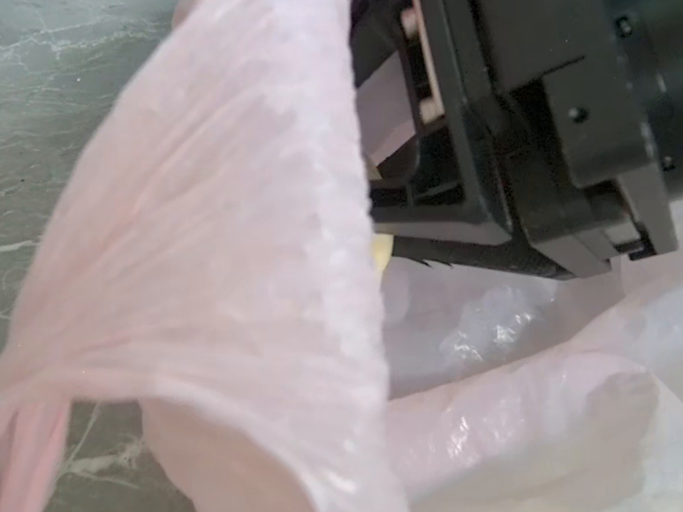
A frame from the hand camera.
Q: what is distance of the surface at (x=481, y=119) to the camera
Use inches.
A: 5.2in
Q: Any idea how far the surface at (x=520, y=21) is from the surface at (x=519, y=120)? Use inches.
A: 0.8in
Q: Is the surface at (x=470, y=69) nearer than 3in to the camera or not? Answer yes or no.
A: no
Q: From where this photo was taken, how far away is the surface at (x=489, y=154)? Use inches.
A: 5.2in
Q: How far are the surface at (x=569, y=6) and the surface at (x=489, y=154) from each other? Use inches.
A: 1.3in
